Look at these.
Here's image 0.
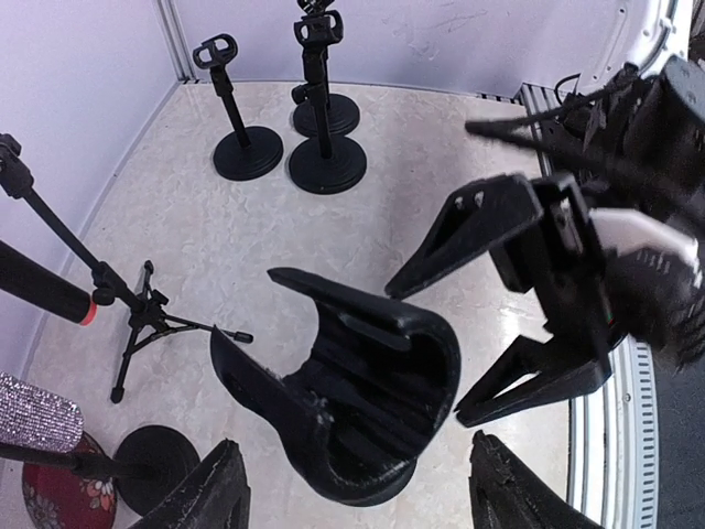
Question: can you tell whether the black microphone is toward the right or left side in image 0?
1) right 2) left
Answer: 2

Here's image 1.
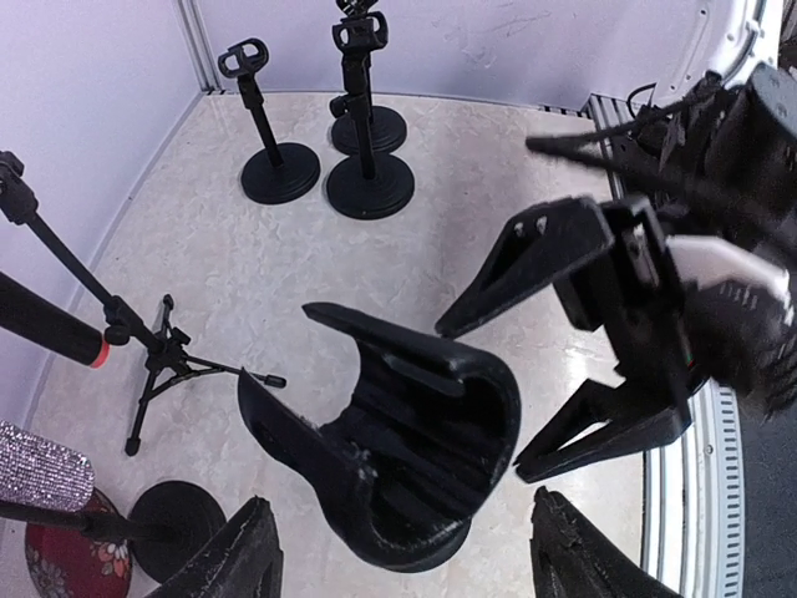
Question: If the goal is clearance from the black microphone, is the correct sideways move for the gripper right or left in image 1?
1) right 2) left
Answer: 1

